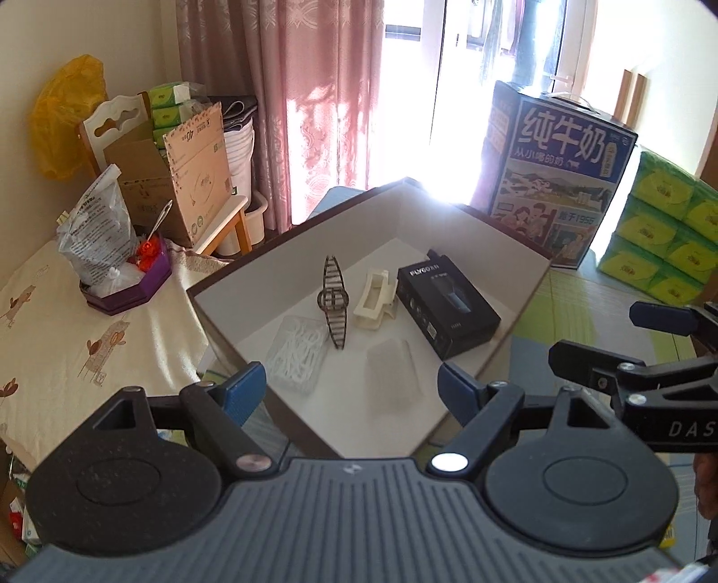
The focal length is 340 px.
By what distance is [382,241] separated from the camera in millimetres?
538

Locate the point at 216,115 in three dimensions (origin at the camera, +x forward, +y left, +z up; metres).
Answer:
(1.067, 0.514, 0.642)

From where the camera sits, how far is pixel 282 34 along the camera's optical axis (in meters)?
1.106

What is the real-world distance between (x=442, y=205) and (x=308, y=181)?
4.220 feet

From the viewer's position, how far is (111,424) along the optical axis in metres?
0.072

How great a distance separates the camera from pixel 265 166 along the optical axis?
1.527 metres

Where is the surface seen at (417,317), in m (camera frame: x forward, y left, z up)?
(0.427, -0.082, -0.040)

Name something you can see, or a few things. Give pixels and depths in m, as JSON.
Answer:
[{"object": "dark ribbed hair clip", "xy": [334, 300], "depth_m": 0.427}, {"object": "blue milk carton", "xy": [556, 180], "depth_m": 0.413}, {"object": "black product box", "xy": [449, 310], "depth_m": 0.395}, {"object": "brown box", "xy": [250, 264], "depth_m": 0.355}, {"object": "translucent pouch", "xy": [392, 376], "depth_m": 0.379}, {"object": "animal-print cloth", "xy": [67, 335], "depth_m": 0.704}]

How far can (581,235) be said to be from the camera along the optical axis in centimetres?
47.8

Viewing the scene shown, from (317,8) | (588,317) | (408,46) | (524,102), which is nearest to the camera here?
(524,102)

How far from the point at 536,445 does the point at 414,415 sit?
1.004 feet

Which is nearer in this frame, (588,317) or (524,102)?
(524,102)

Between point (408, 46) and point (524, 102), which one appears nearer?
point (524, 102)

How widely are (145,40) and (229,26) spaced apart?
50.3 centimetres

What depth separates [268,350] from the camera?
1.309ft

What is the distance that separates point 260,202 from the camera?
5.290ft

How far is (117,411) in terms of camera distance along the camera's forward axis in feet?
0.246

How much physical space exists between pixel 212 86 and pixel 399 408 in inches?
67.98
